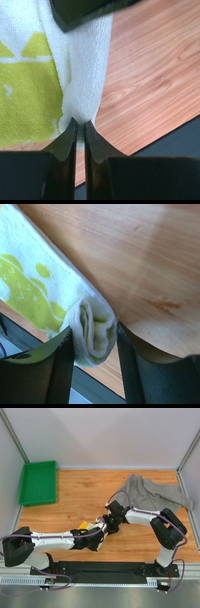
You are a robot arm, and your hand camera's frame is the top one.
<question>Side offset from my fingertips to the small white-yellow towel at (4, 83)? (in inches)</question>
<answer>Left 2.5 in.</answer>
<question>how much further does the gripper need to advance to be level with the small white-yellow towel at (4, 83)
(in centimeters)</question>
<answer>1.6 cm.</answer>
